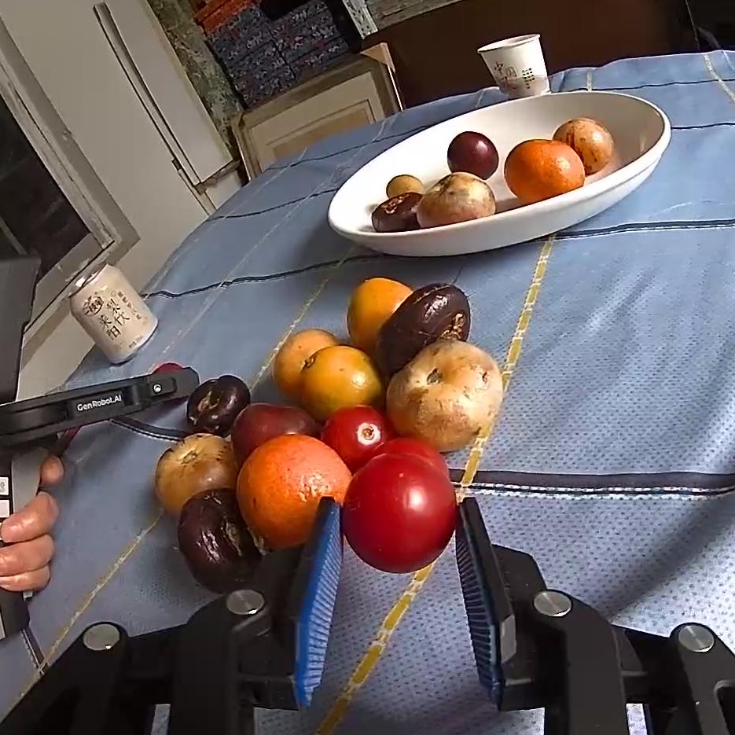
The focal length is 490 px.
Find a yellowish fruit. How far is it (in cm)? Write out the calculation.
Position in the image: (338, 376)
Edge pixels: (300, 392), (376, 366)
Apparent size = sqrt((376 - 300)^2 + (392 - 366)^2) = 80 px
Actual size ≈ 3.5 cm
Distance = focal length * actual size / apparent size = 490 * 3.5 / 80 = 21.4 cm
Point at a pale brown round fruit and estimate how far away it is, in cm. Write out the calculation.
Position in the image: (446, 398)
Edge pixels: (406, 436), (490, 356)
Apparent size = sqrt((490 - 406)^2 + (436 - 356)^2) = 116 px
Actual size ≈ 4.3 cm
Distance = focal length * actual size / apparent size = 490 * 4.3 / 116 = 18.2 cm
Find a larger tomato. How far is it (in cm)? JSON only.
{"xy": [398, 515], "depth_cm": 11.5}
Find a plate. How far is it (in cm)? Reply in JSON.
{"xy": [639, 128], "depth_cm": 28.2}
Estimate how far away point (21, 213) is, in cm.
106.1
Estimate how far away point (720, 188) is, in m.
0.235
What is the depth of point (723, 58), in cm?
39.0
